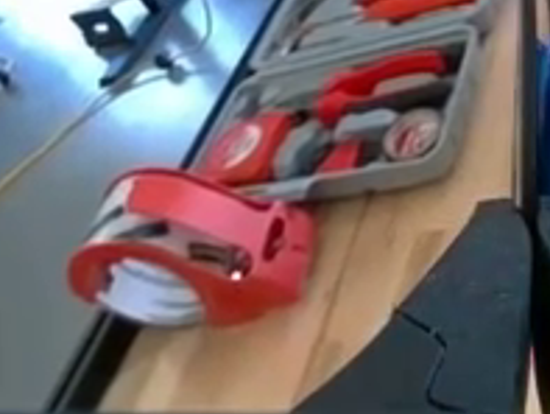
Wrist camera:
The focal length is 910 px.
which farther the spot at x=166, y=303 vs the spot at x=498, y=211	The spot at x=166, y=303
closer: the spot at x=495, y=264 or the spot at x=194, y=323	The spot at x=495, y=264
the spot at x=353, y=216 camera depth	21.7 inches
